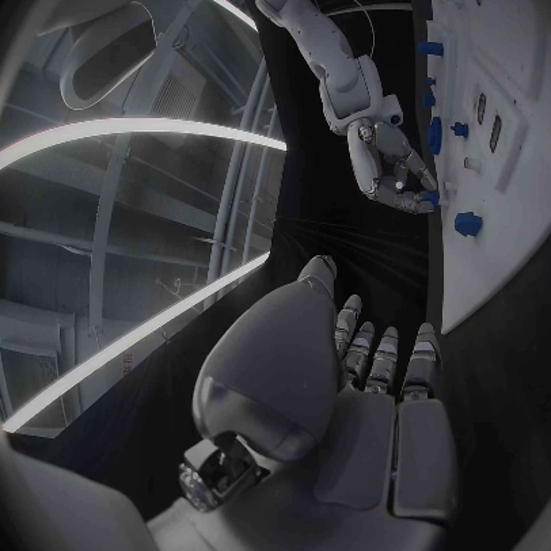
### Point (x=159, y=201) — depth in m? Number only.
1.85

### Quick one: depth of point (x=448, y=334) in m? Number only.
0.15

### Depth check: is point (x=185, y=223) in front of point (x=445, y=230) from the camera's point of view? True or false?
false

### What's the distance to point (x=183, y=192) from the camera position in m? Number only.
2.21

